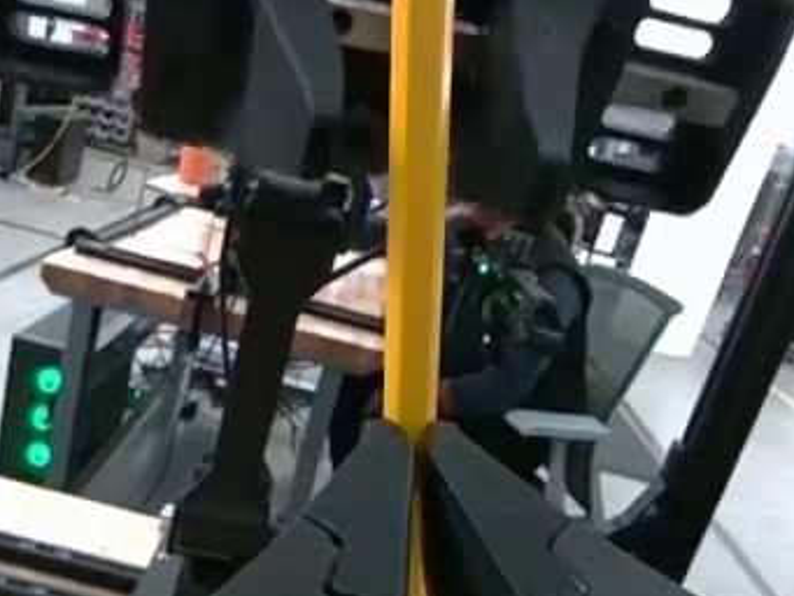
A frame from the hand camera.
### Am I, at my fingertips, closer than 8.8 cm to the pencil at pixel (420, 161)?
yes

